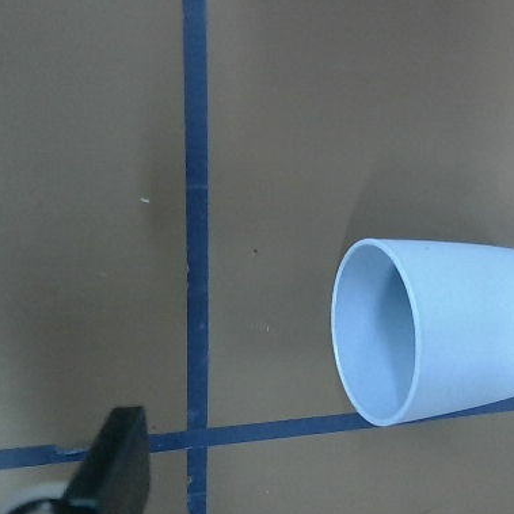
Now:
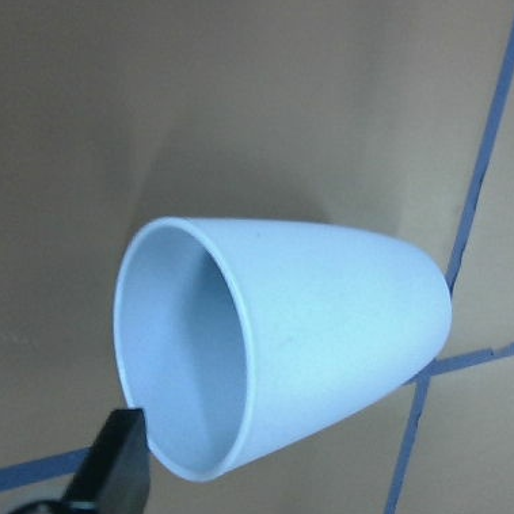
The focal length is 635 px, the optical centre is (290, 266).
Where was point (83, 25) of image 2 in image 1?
[310, 116]
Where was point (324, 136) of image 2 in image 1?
[490, 179]
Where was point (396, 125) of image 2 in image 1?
out of view
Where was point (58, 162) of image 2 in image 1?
[296, 206]
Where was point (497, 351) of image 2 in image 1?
out of view
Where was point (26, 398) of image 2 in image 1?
[274, 371]
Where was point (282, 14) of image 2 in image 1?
[448, 92]
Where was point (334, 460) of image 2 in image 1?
out of view
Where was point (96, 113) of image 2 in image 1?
[319, 172]
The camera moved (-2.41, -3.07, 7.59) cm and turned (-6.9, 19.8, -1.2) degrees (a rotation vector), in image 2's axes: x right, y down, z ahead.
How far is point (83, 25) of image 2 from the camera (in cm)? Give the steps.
Same point in image 1: (310, 116)
Lens distortion: small
With the camera's turn undone = (310, 116) rotated by (6.9, -19.8, 1.2) degrees = (84, 20)
Parallax in y = 20 − 25 = -5 px, too small to triangulate
Depth ≈ 17.9 cm
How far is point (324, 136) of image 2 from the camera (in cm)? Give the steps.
Same point in image 1: (490, 179)
Lens distortion: small
With the camera's turn undone = (490, 179) rotated by (6.9, -19.8, 1.2) degrees = (268, 107)
Parallax in x = 268 − 324 = -56 px
Pixels from centre = 268 − 290 = -22 px
Depth = (focal length × move right − pixels from centre × move ahead) ÷ parallax = (635 × (-2.41) − (-22) × 7.59) ÷ (-56) = (-1530.35 − (-166.98)) ÷ (-56) = -1363.37 ÷ (-56) = 24.3 cm
